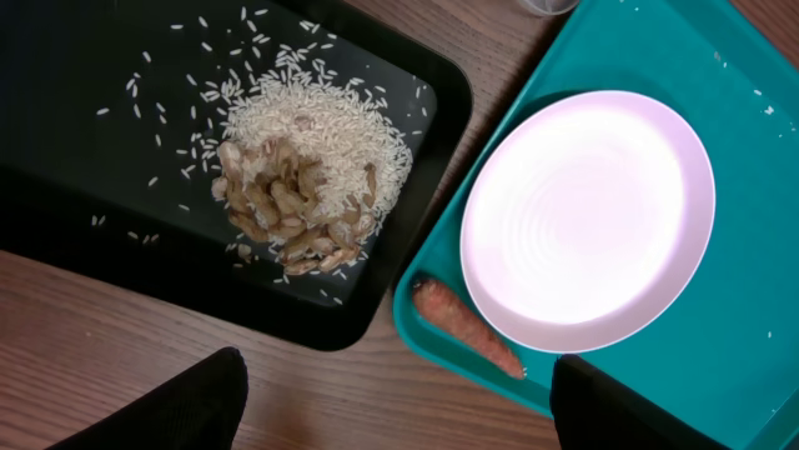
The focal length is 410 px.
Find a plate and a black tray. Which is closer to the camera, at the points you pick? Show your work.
Plate: pixel (587, 229), depth ~ 28.9 cm
Black tray: pixel (81, 160), depth ~ 23.5 cm
Compare the depths: 23.5 < 28.9
Closer to the camera: black tray
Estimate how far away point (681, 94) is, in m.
0.278
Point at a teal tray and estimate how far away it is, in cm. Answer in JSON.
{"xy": [678, 50], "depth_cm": 26.9}
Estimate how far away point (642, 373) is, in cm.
34.5
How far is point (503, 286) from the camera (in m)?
0.289
